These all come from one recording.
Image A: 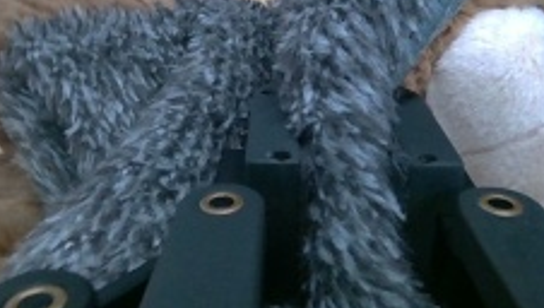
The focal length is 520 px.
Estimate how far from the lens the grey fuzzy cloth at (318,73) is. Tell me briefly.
0.096 m or so.
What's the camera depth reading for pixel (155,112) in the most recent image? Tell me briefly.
Roughly 0.110 m from the viewpoint.
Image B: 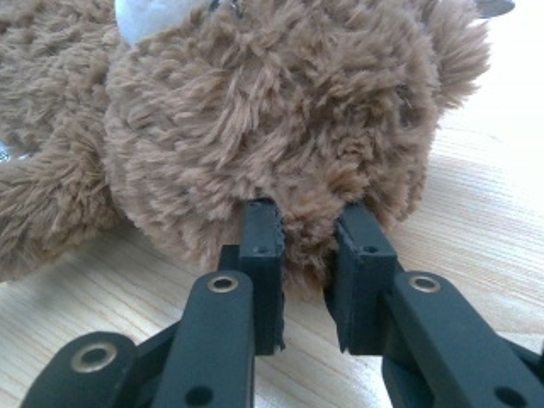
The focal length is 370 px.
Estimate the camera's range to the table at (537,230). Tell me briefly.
The camera is 0.151 m from the table at (537,230).
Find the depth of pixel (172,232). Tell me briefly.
0.106 m from the camera.
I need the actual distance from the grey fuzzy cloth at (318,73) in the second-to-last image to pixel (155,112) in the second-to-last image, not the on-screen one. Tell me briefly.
Around 0.037 m.
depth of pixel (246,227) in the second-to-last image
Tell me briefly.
Pixel (246,227) in the second-to-last image sits about 0.072 m away.
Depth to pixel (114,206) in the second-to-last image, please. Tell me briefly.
Close to 0.095 m.
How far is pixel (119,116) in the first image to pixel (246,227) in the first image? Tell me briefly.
About 0.067 m apart.
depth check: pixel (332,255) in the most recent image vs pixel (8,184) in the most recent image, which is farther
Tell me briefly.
The more distant is pixel (8,184) in the most recent image.
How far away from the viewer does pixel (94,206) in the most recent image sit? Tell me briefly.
Looks like 0.161 m.
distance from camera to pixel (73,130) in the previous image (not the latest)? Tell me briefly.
The camera is 0.125 m from pixel (73,130) in the previous image (not the latest).
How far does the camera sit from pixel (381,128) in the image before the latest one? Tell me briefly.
Approximately 0.090 m.
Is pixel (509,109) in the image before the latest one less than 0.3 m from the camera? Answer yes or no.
Yes.
